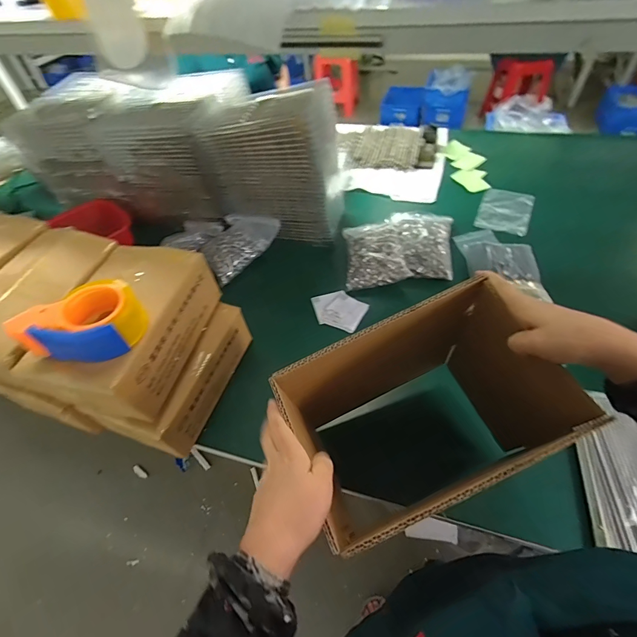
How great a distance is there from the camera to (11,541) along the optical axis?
5.015 feet

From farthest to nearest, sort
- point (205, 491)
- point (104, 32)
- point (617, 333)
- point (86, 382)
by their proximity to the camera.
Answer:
point (205, 491)
point (104, 32)
point (86, 382)
point (617, 333)

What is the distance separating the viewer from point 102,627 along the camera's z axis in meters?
1.468

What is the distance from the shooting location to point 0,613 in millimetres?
1350

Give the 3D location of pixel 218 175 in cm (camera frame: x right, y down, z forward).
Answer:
(-25.4, -36.3, 88.2)

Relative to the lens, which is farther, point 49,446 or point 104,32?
point 49,446

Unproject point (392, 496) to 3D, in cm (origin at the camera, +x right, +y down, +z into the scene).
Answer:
(14.5, 35.1, 68.2)

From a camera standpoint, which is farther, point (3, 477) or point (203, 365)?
point (3, 477)

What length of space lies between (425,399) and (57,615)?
1816 millimetres

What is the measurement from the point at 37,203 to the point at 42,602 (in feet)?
5.215

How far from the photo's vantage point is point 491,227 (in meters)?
0.950

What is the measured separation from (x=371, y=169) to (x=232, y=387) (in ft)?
2.798

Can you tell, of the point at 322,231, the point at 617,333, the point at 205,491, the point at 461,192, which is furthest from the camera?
the point at 205,491

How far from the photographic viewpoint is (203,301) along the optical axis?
607 millimetres

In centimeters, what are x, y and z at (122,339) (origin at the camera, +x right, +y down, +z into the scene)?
(-25.7, 2.8, 45.5)

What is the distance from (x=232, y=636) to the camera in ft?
0.719

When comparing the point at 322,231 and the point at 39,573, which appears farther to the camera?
the point at 39,573

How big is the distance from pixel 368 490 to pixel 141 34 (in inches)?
34.70

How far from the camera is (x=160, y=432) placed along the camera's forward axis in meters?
0.527

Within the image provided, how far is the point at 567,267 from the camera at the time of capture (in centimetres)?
130.9

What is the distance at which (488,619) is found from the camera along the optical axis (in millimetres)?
209

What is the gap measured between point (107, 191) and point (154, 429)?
0.863 m

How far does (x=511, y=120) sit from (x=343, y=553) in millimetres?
1901
